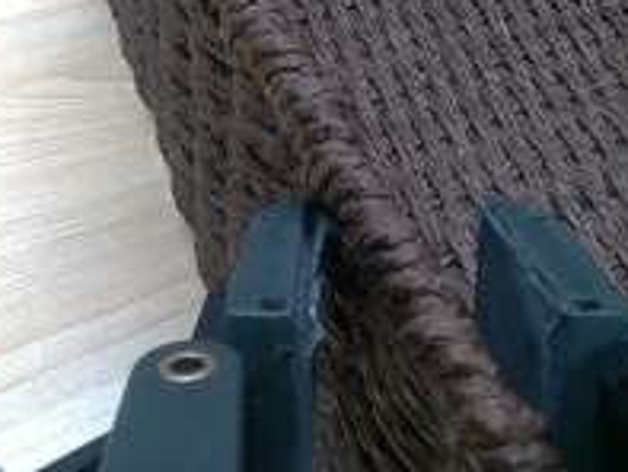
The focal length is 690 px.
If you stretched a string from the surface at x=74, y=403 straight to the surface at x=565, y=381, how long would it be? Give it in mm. 154
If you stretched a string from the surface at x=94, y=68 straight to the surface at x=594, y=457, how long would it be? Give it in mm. 241
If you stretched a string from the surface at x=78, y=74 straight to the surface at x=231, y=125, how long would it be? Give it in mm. 144
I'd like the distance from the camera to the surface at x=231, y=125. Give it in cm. 15
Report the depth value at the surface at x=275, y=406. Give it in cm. 8
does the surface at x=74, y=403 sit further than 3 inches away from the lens yes
